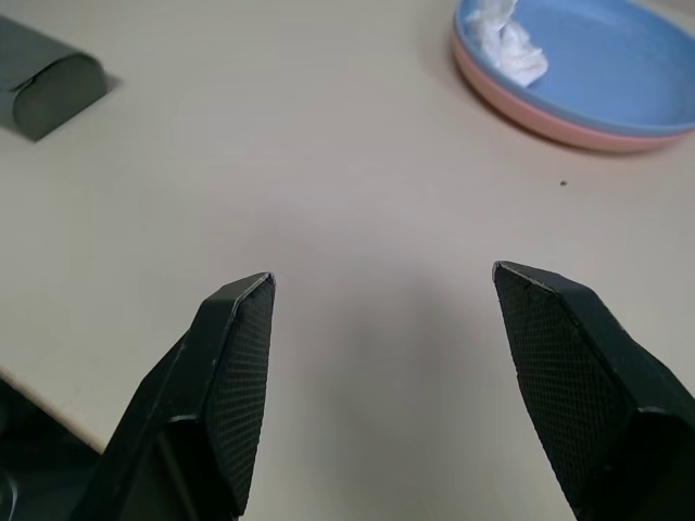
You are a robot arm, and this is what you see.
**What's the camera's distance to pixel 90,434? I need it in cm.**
16.8

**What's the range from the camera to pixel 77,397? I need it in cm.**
17.4

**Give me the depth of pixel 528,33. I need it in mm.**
353

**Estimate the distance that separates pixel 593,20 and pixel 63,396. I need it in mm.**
464

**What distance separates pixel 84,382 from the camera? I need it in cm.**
17.8

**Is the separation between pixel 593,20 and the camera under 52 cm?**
yes

